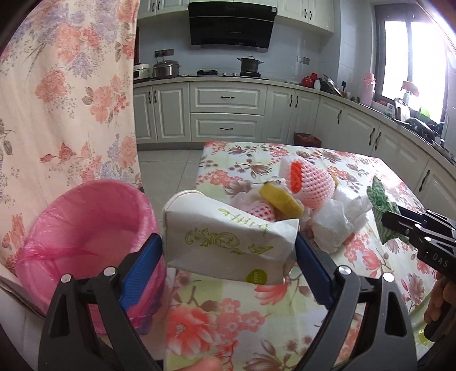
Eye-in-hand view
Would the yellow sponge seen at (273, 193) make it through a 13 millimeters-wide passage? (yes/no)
No
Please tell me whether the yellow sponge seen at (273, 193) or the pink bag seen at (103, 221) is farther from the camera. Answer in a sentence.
The pink bag is further.
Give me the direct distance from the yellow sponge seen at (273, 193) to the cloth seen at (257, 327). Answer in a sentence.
They're about 180 millimeters apart.
